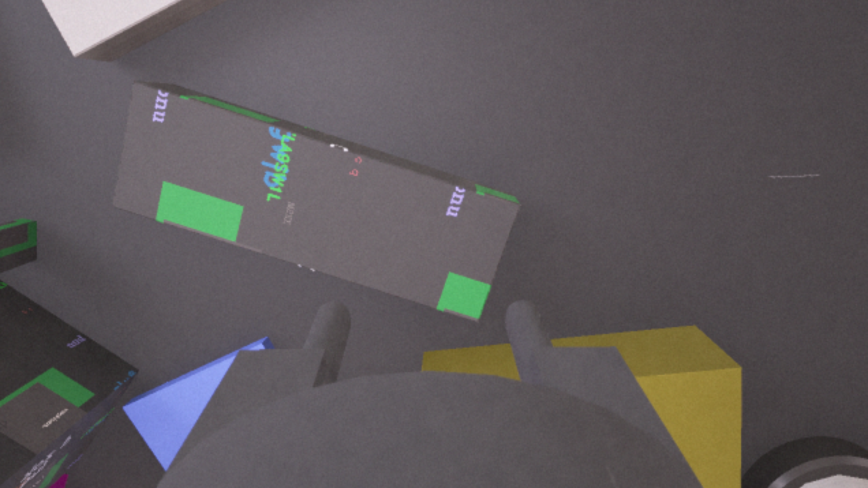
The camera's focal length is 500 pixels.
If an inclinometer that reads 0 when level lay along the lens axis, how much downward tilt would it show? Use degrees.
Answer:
74
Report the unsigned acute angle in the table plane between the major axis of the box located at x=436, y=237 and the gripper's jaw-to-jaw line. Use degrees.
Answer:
18
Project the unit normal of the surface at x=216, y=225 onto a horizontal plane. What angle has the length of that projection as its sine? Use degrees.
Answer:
0
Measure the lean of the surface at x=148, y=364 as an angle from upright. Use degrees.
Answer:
90
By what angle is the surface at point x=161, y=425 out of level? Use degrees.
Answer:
0
